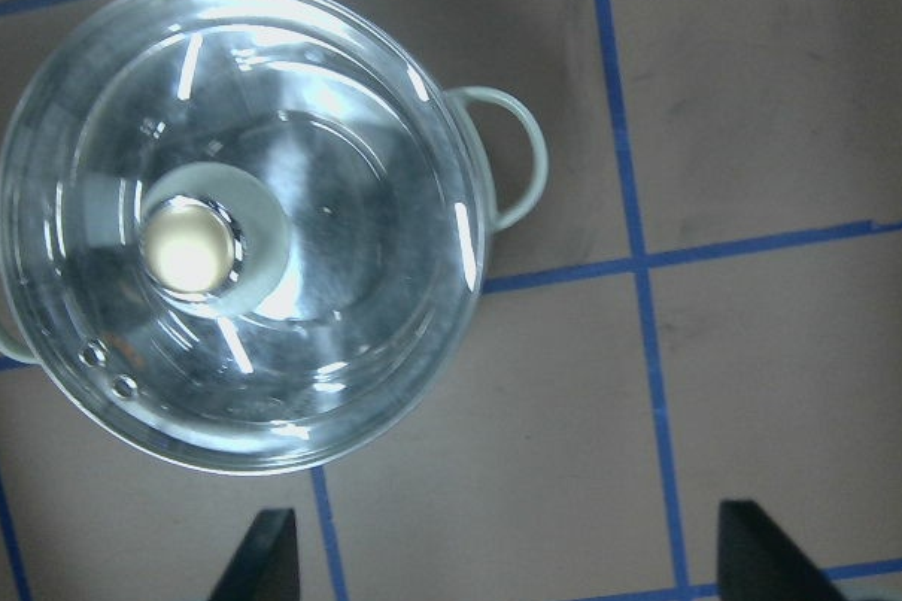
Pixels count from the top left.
<question>How big is the sideways gap from the hand to the lid, and which way? Give it in inches. Reply in plain English.</question>
<answer>Probably 3.9in left.</answer>
